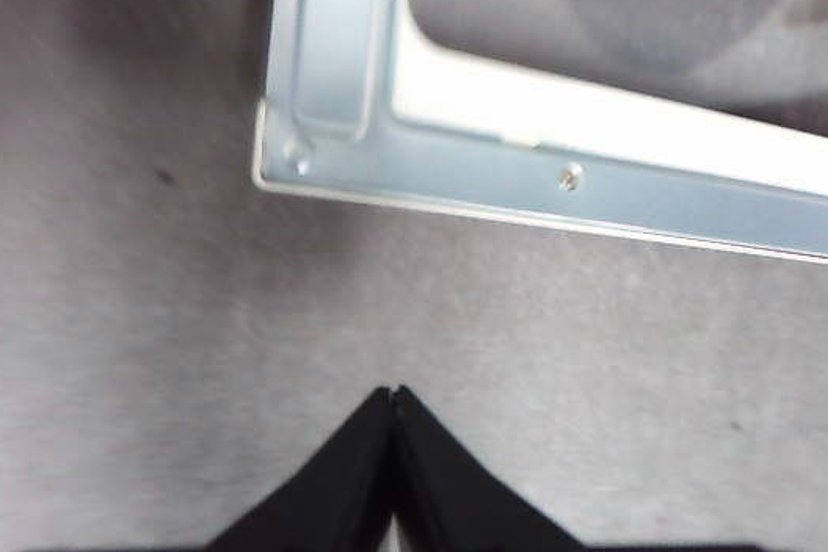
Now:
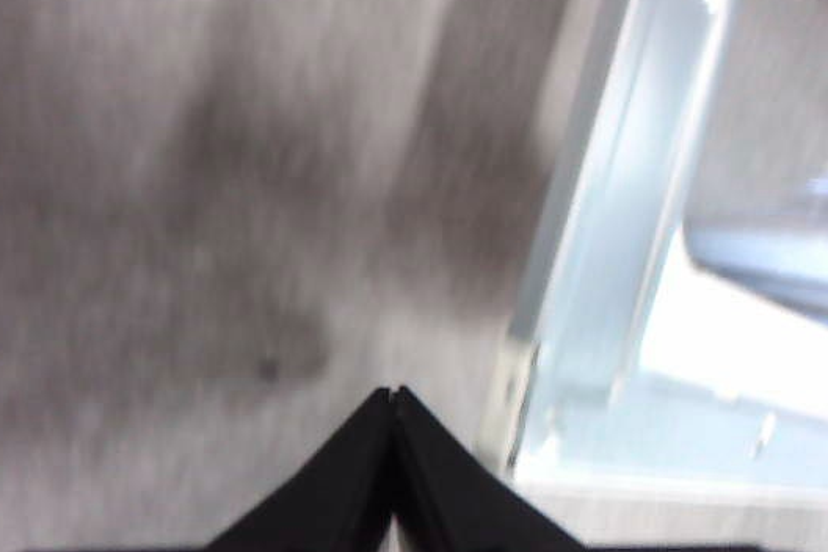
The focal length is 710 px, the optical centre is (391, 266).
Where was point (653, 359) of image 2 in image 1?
[408, 103]
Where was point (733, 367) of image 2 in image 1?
[521, 115]
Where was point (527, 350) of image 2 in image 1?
[272, 94]
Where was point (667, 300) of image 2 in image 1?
[411, 56]
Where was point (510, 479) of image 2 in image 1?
[273, 182]
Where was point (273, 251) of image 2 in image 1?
[148, 91]
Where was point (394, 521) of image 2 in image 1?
on the gripper
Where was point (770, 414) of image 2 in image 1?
[589, 157]
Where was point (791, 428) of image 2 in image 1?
[625, 172]
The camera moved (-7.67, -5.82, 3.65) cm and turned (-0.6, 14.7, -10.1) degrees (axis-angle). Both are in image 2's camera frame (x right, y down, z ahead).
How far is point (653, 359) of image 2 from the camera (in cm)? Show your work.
In image 1: (408, 103)
Lens distortion: small
Corrected for the turn = (408, 103) rotated by (0.6, -14.7, 10.1) degrees = (254, 81)
Parallax in x = 254 - 653 = -399 px
Pixels from centre = 254 - 391 = -137 px
Depth = (focal length * move right - pixels from centre * move ahead) / parallax = (710 * (-7.67) - (-137) * 3.65) / (-399) = (-5445.7 - (-500.05)) / (-399) = -4945.65 / (-399) = 12.4 cm
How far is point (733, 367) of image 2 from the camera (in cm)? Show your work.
In image 1: (521, 115)
Lens distortion: small
Corrected for the turn = (521, 115) rotated by (0.6, -14.7, 10.1) degrees = (363, 119)
Parallax in x = 363 - 733 = -370 px
Pixels from centre = 363 - 391 = -28 px
Depth = (focal length * move right - pixels from centre * move ahead) / parallax = (710 * (-7.67) - (-28) * 3.65) / (-370) = (-5445.7 - (-102.2)) / (-370) = -5343.5 / (-370) = 14.4 cm
